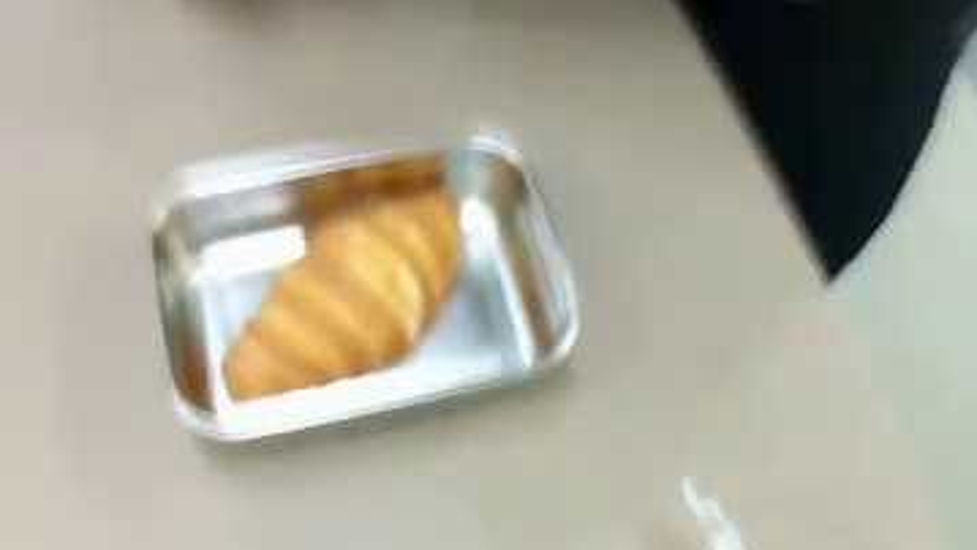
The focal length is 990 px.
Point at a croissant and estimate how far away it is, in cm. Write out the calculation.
Location: (355, 303)
Edges: (250, 319), (458, 264)
Size in the image = sqrt((458 - 250)**2 + (319 - 264)**2) = 215 px
True size ~ 10.4 cm
Distance = focal length * true size / size in the image = 990 * 10.4 / 215 = 47.9 cm
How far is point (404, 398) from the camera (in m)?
0.461
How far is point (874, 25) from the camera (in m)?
0.595
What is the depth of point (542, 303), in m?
0.488
